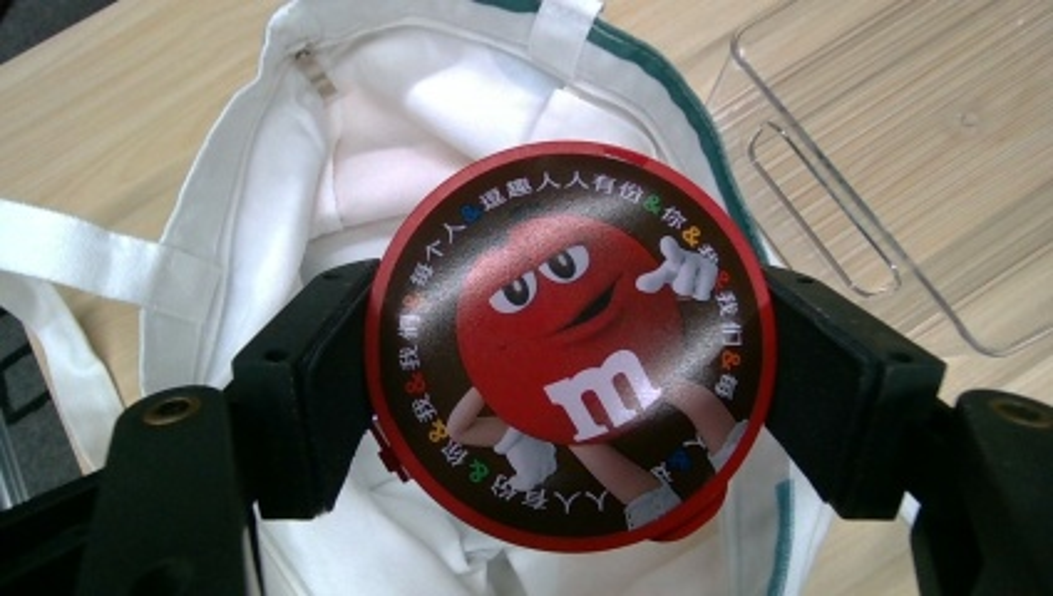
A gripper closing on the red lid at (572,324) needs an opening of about six centimetres.
